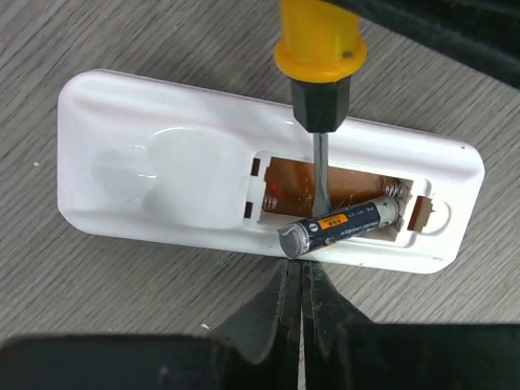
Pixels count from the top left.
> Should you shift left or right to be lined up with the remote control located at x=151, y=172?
left
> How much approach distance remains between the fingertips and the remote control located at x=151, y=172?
0.5 centimetres
